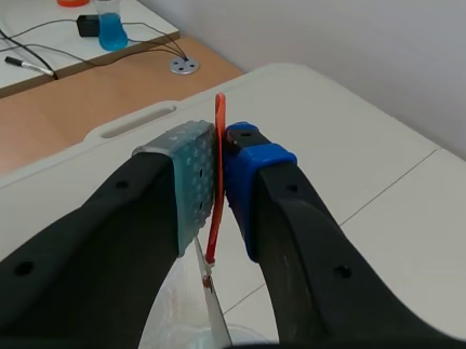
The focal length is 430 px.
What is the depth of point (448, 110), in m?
0.669
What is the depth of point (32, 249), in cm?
6.8
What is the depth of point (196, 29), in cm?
111.9
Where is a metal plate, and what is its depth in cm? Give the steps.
Pixel: (181, 66)
Edges: (170, 65), (199, 65)
Size in pixels = 199 − 170 = 29 px
Real size ≈ 7.0 cm
Distance from the camera = focal length × real size / size in pixels = 430 × 7.0 / 29 = 103.8 cm
